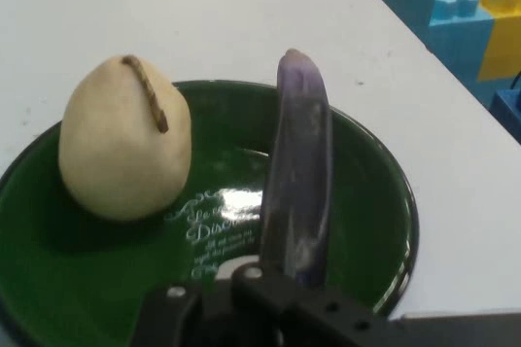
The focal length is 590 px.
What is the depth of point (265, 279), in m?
0.128
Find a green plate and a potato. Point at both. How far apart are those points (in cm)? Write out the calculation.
Green plate: at (388, 187), depth ~ 34.4 cm
Potato: at (125, 140), depth ~ 29.4 cm
Difference across the image ~ 14.0 cm
Depth difference = 34.4 - 29.4 = 5.0 cm
Total distance = sqrt(difference across the image**2 + depth difference**2) = sqrt(14.0**2 + 5.0**2) = 14.9 cm
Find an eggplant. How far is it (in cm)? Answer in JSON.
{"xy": [301, 168], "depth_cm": 31.5}
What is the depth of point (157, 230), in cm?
33.4
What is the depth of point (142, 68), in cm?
30.0
